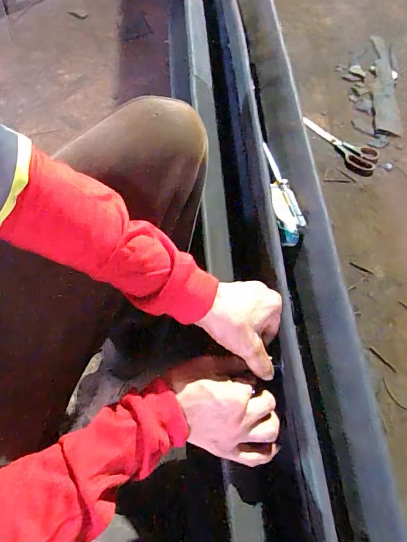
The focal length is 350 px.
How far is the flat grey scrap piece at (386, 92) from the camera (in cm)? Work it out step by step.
Endpoints: (381, 38), (386, 135)
Physical span ~ 26.1 cm
Span in pixels = sqrt((386 - 381)**2 + (135 - 38)**2) = 97 px
Distance from the camera = focal length * physical span / span in pixels = 350 * 26.1 / 97 = 94.2 cm
